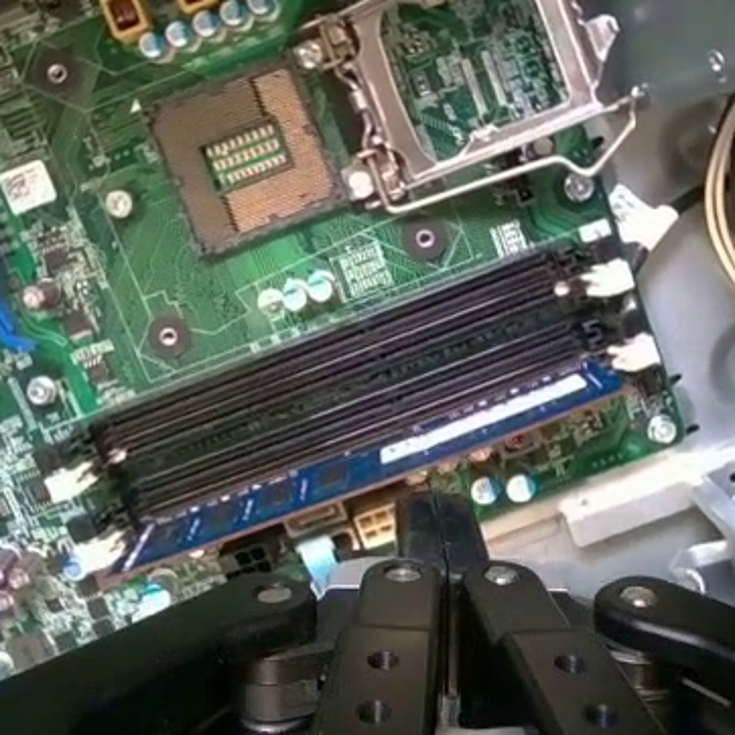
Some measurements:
**Question:** how wide would u say the open processor socket is
Use meters. Digits only.
**Answer:** 0.039

**Question:** Estimate the camera's range to the open processor socket. Use meters. Digits only.
**Answer:** 0.212

**Question:** Work out how far the ram is from the camera's viewpoint. Use meters. Digits only.
**Answer:** 0.201

